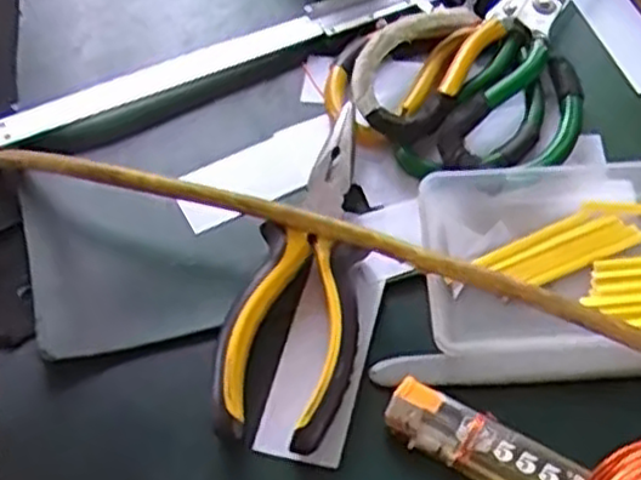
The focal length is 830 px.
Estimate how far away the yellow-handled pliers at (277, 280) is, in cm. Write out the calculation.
Edge pixels: (353, 127), (290, 447)
Actual span across the line of sight ≈ 13.6 cm
Span in the image = √((353 - 290)² + (447 - 127)²) = 326 px
Distance from the camera = focal length × actual span / span in the image = 830 × 13.6 / 326 = 34.6 cm
